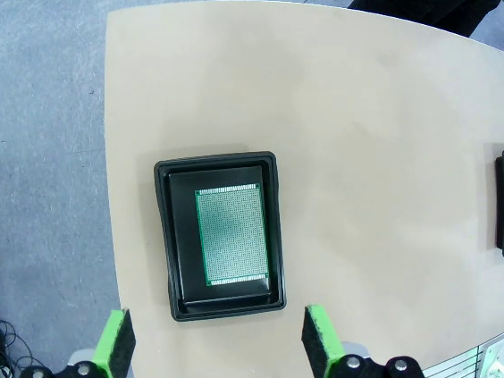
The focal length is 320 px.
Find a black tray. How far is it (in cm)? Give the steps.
Position in the image: (185, 179)
Endpoints: (213, 155), (229, 315)
Size in pixels = √((229 − 213)² + (315 − 155)²) = 161 px
Real size ≈ 19.0 cm
Distance = focal length × real size / size in pixels = 320 × 19.0 / 161 = 37.8 cm
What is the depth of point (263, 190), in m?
0.39
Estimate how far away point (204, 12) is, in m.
0.37
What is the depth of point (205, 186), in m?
0.39
